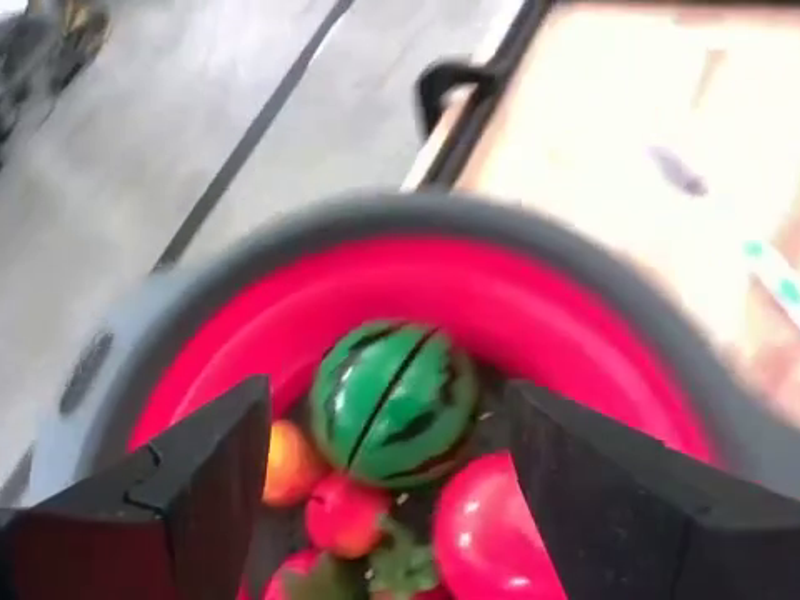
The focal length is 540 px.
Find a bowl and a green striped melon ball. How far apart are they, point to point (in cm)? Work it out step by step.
Bowl: pixel (585, 325), depth ≈ 16.8 cm
Green striped melon ball: pixel (395, 400), depth ≈ 17.6 cm
Gap across the image ≈ 6.4 cm
Depth gap = 17.6 - 16.8 = 0.8 cm
Total distance = √(gap across the image² + depth gap²) = √(6.4² + 0.8²) = 6.4 cm
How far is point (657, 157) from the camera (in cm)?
39.7
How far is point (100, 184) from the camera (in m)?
1.973
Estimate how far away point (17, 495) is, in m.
1.463
